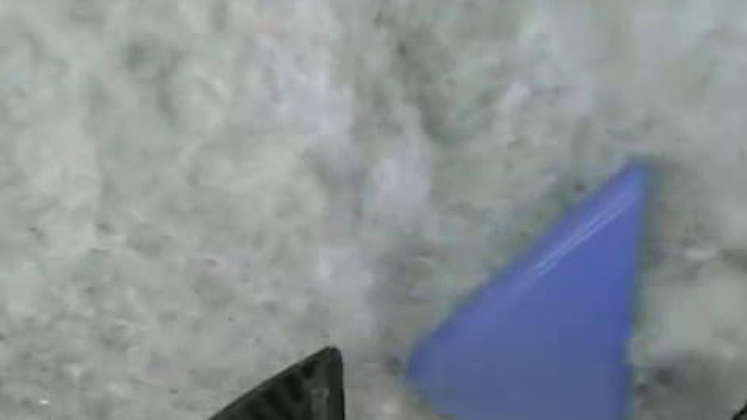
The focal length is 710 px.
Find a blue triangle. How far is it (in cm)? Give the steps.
Position in the image: (527, 365)
Edge pixels: (433, 334), (626, 352)
Size in the image = sqrt((626 - 433)**2 + (352 - 334)**2) = 194 px
Actual size ~ 3.2 cm
Depth = focal length * actual size / size in the image = 710 * 3.2 / 194 = 11.7 cm
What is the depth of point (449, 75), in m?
0.109
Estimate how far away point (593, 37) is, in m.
0.104
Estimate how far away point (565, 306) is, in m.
0.115
